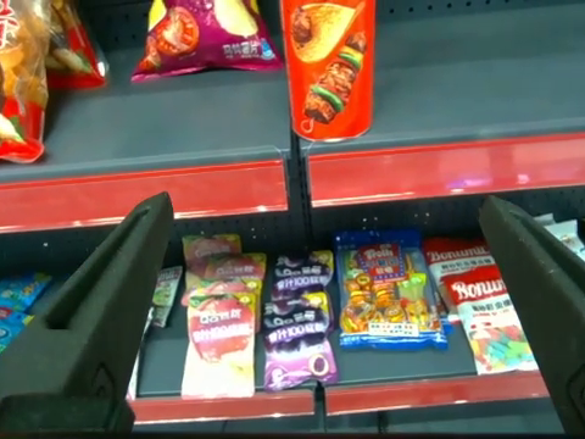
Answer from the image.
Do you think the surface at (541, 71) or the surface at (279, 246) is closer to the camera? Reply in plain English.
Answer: Looking at the surface at (541, 71) and the surface at (279, 246), what sits nearer the lens is the surface at (541, 71).
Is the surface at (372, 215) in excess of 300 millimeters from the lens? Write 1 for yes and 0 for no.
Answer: 1
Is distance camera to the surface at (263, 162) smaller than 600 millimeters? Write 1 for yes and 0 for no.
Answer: 1
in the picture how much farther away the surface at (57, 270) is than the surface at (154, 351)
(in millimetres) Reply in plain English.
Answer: Along the optical axis, the surface at (57, 270) lies beyond the surface at (154, 351) by 151 millimeters.
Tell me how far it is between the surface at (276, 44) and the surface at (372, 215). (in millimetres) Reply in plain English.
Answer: Going straight from the surface at (276, 44) to the surface at (372, 215) covers 389 millimeters.
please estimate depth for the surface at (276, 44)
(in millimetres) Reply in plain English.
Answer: Looking through the camera, the surface at (276, 44) is about 442 millimeters away.
